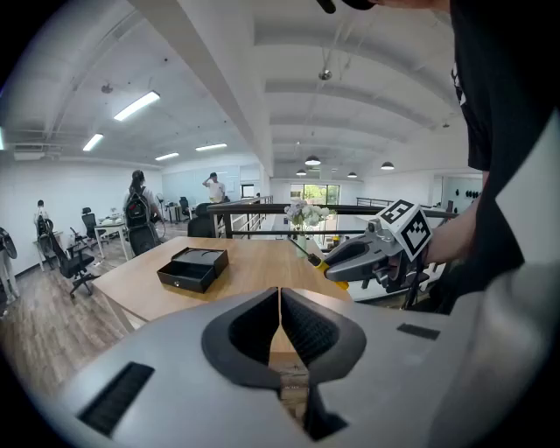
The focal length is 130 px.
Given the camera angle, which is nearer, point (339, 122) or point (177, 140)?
point (339, 122)

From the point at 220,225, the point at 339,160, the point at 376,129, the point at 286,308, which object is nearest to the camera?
the point at 286,308

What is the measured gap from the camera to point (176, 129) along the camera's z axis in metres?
3.348

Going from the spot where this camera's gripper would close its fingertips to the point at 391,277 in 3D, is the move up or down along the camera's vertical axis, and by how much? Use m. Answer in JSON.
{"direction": "down", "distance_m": 0.041}

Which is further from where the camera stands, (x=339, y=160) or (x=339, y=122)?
(x=339, y=160)

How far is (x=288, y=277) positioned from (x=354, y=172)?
269.85 inches

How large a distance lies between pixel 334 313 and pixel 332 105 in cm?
445.0

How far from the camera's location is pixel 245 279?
1.749 feet

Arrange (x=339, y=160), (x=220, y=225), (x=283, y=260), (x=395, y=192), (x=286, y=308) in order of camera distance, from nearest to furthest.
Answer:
(x=286, y=308) < (x=283, y=260) < (x=220, y=225) < (x=395, y=192) < (x=339, y=160)

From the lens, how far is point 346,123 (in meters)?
3.415

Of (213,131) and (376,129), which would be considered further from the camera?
(213,131)

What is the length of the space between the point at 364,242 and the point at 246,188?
5950mm

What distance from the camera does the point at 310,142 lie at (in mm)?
4746

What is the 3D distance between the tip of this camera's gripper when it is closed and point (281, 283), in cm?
44.4

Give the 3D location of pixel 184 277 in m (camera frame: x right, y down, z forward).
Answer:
(-0.437, 0.246, 0.503)

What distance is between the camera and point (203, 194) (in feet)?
17.355

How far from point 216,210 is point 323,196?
5.832 meters

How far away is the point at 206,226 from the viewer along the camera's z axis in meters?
1.306

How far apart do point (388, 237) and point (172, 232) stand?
201.58 inches

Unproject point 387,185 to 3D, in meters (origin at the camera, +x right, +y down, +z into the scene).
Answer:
(4.886, -1.746, 4.947)

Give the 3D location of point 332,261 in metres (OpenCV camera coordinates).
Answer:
(0.100, 0.071, 0.237)

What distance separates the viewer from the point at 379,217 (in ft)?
0.711

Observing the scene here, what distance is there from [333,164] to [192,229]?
651.9cm

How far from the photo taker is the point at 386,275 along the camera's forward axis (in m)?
0.189

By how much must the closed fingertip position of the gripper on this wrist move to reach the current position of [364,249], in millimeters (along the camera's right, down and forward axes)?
(155, -4, 119)

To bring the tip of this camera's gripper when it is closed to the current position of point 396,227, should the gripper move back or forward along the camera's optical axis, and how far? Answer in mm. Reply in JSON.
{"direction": "forward", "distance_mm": 53}

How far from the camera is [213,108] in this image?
2905mm
